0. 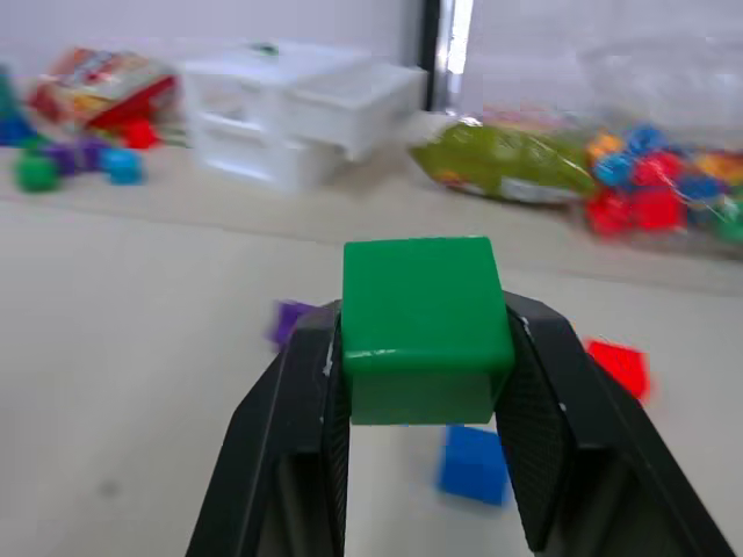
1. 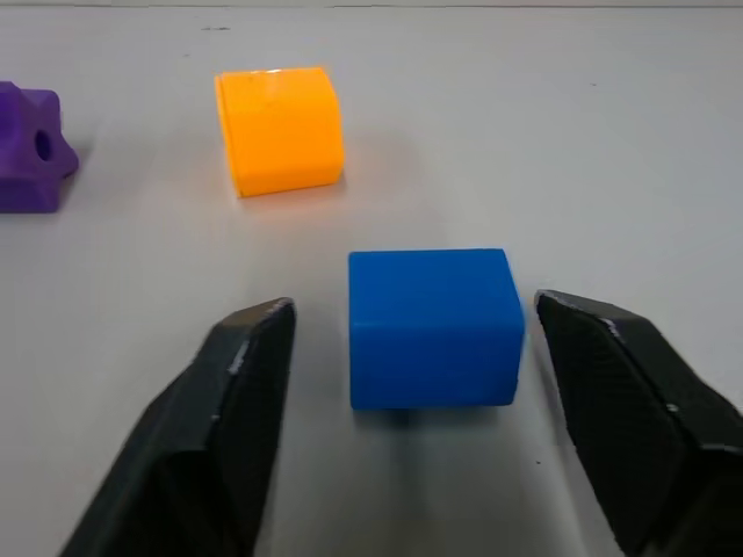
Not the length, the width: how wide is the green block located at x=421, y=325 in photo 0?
2.8 cm
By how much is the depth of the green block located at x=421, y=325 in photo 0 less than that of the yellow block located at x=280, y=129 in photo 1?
4.7 cm
